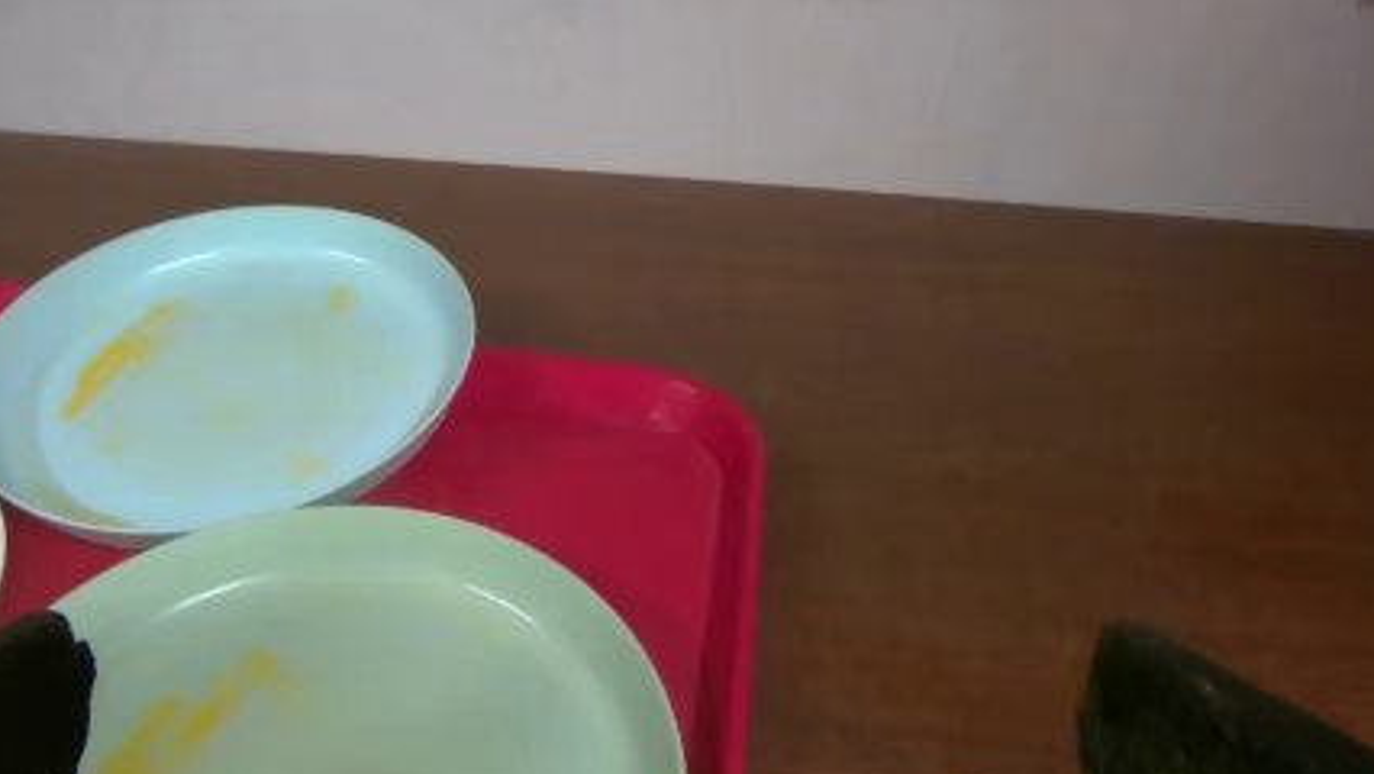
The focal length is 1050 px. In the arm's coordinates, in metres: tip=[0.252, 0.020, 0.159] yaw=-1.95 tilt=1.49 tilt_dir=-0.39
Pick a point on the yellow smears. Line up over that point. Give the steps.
Yellow smears: at (101, 372)
Where the gripper would land: below the picture
Gap right in the picture ≈ -0.183 m
Gap up in the picture ≈ 0.273 m
Picture right, in the arm's axes = (cos(yaw), sin(yaw)) = (cos(-1.95), sin(-1.95)) = (-0.370, -0.929)
Picture up, in the arm's axes = (-sin(yaw), cos(yaw)) = (0.929, -0.370)
Move = gap right × picture right + gap up × picture up = -0.183 × (-0.370, -0.929) + 0.273 × (0.929, -0.370) = (0.321, 0.069) m
New position = tip + move = (0.252, 0.020) + (0.321, 0.069) = (0.573, 0.089) m
Distance to move = √(0.321² + 0.069²) = 0.328 m
Lined up to begin with (within 0.02 m)? 0.328 ≥ 0.02, so no
